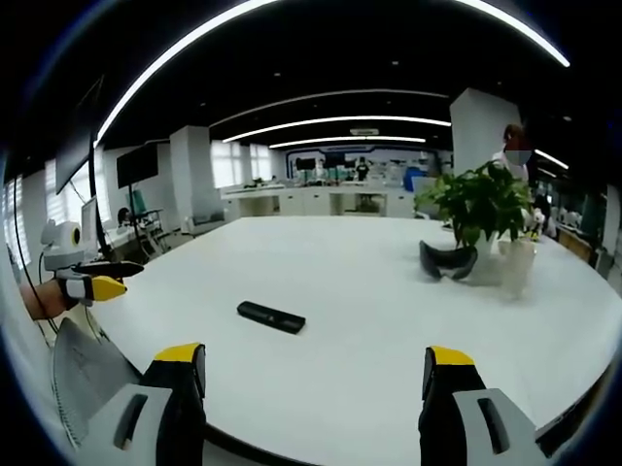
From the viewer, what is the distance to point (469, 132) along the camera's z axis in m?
1.53

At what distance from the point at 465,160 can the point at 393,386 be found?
2666mm

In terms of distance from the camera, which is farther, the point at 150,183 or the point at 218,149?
the point at 218,149

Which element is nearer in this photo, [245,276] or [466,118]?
[245,276]

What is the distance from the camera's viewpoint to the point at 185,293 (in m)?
0.48

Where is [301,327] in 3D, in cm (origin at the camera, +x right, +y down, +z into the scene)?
(-1.9, 14.9, 35.5)

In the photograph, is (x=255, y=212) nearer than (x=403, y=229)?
No

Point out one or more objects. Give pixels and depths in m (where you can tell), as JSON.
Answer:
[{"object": "grey mesh disc", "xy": [83, 374]}, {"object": "table", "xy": [369, 291], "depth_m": 0.459}, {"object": "potted green plant", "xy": [481, 204], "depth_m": 0.376}, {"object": "glass", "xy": [513, 262]}]

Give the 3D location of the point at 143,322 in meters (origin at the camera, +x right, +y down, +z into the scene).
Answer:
(-0.413, 0.187, 0.349)

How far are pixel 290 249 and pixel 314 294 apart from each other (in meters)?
0.30

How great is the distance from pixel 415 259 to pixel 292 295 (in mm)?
398

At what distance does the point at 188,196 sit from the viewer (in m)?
2.27

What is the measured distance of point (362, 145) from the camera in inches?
160.12

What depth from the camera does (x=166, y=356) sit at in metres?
0.07

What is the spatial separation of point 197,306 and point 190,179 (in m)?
2.41

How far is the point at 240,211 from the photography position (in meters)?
2.59

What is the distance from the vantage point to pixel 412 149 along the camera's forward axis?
3.85 m

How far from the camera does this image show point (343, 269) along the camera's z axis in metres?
0.57
